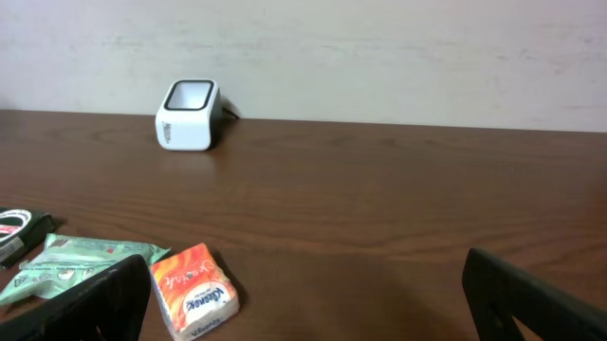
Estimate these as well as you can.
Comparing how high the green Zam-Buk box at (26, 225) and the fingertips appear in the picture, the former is higher.
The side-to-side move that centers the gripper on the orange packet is 81 millimetres left.
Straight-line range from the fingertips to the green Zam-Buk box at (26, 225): 360 millimetres.
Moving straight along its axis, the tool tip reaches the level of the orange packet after 103 millimetres.
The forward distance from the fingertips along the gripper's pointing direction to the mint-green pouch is 143 millimetres.
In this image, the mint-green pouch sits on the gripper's left.
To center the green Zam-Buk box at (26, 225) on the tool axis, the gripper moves 285 millimetres left and 113 millimetres down.
